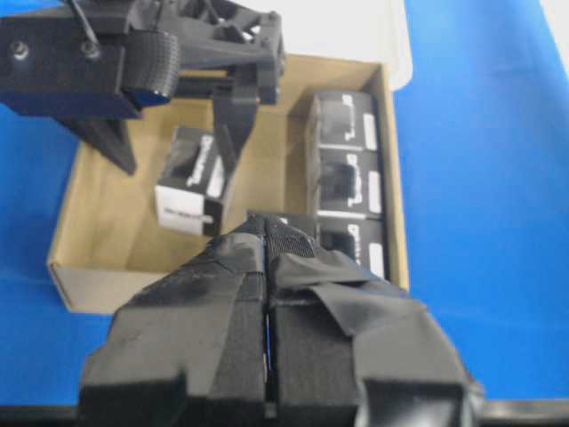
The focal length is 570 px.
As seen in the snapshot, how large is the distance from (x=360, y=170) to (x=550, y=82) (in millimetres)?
296

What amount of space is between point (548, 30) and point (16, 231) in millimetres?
590

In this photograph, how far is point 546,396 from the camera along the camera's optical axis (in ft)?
1.311

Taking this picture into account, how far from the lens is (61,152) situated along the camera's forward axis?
0.467m

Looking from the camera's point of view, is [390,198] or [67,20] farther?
[390,198]

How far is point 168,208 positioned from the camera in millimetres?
415

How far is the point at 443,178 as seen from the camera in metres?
0.500

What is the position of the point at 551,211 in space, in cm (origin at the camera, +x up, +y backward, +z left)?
(-0.1, -49.3, -24.3)

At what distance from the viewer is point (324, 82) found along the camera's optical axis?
1.598 ft

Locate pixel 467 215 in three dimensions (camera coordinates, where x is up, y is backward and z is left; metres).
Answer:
(-0.005, -0.480, -0.164)

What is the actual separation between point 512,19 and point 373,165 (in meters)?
0.340

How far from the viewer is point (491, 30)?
2.043 ft

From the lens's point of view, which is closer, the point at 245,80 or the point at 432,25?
the point at 245,80

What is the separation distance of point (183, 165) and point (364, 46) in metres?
0.273

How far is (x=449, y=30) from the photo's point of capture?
615mm

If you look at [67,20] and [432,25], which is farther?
[432,25]

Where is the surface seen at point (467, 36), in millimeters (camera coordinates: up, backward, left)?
(188, -612, -209)

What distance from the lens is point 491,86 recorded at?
57.3 centimetres

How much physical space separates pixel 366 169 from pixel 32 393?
0.277m

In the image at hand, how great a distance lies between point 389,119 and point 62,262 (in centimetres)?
25.8

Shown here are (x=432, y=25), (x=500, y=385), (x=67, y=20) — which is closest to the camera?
(x=67, y=20)

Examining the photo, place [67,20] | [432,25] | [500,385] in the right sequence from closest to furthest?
[67,20] < [500,385] < [432,25]

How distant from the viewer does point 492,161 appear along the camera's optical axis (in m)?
0.517
